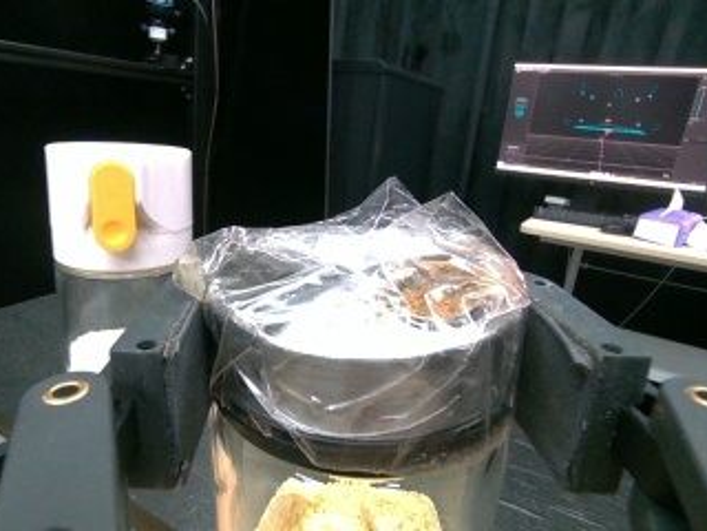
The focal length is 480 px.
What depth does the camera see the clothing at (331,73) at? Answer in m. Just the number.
not in frame
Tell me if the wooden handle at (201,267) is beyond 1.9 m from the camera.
not visible
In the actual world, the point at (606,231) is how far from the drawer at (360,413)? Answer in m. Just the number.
no drawer in this image
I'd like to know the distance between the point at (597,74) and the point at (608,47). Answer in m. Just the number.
0.27
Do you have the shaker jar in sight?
yes
